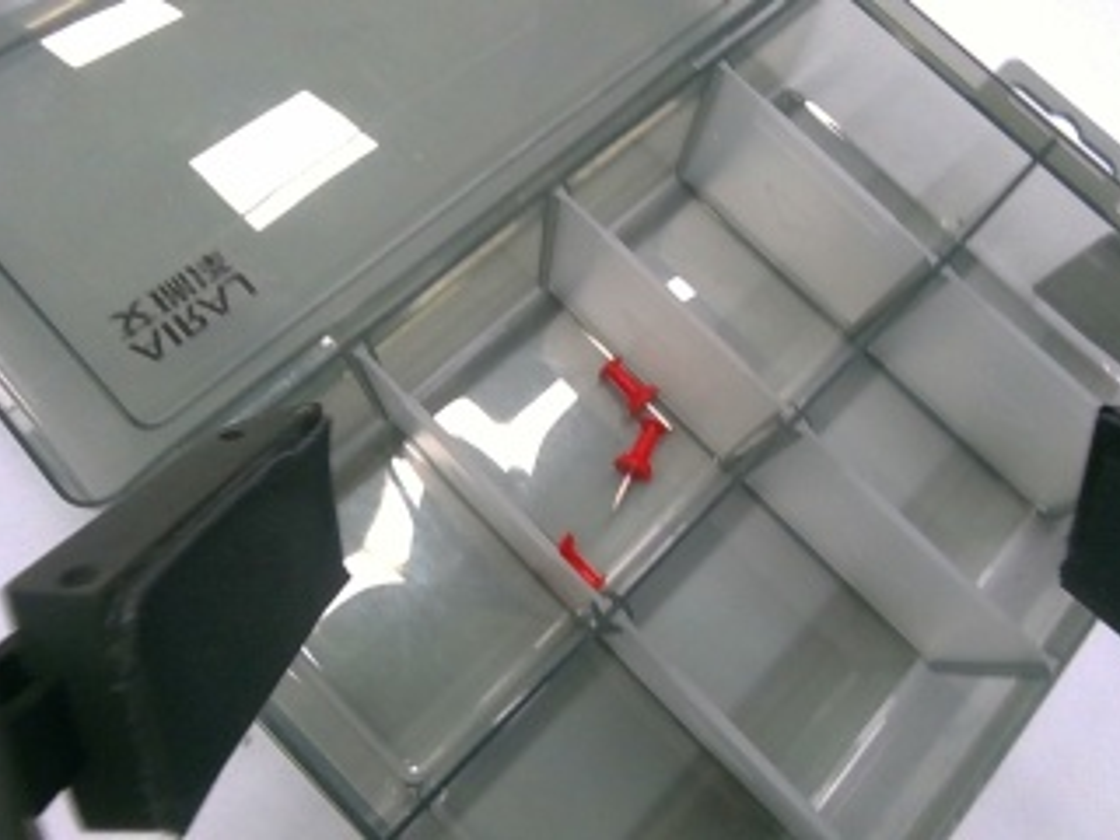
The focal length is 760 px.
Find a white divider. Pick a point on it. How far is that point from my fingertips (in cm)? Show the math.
Where the fingertips would meet: pixel (690, 433), depth: about 11.2 cm
White divider: pixel (764, 176), depth: about 17.4 cm
Ahead = object depth - fingertip depth = 17.4 - 11.2 = 6.2 cm
Right of the fingertips: about 2.3 cm
Down from the fingertips: about -5.8 cm
Total distance = sqrt(ahead^2 + right^2 + down^2) = sqrt(6.2^2 + 2.3^2 + (-5.8)^2) = 8.8 cm
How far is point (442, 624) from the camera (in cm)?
16.1
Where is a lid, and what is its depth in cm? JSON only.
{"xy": [187, 169], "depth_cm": 18.1}
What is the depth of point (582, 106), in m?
0.199
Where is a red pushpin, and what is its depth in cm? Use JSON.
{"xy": [635, 463], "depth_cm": 16.9}
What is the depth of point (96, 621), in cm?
5.5
